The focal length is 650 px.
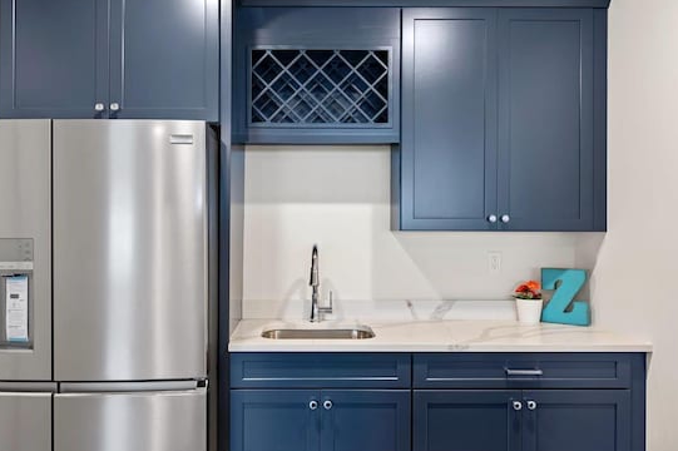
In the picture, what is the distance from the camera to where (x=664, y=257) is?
7.78 feet

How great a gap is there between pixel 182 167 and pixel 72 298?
0.58 metres

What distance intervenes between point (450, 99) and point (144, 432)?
178cm

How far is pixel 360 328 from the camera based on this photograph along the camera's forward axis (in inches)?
113

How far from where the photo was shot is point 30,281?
86.8 inches

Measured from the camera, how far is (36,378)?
86.6 inches

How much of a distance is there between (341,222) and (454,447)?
1133 millimetres

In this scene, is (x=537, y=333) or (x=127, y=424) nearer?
(x=127, y=424)

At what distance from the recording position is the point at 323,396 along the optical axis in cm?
244

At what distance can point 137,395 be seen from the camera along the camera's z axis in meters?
2.21

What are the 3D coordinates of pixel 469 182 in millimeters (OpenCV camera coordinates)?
(554, -184, 2765)

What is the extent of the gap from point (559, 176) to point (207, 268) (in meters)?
1.53

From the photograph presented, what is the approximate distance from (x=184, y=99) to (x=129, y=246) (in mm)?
609

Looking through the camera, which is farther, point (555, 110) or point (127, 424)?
point (555, 110)

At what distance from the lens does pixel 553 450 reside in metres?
2.47

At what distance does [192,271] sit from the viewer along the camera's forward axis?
2.24 m

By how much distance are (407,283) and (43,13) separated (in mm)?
1903

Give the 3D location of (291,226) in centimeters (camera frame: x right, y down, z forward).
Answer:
(-22, 0, 305)

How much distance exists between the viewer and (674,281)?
2305 mm

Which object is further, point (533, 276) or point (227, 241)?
point (533, 276)

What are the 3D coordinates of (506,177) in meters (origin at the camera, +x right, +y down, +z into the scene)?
(0.71, -0.20, 2.76)
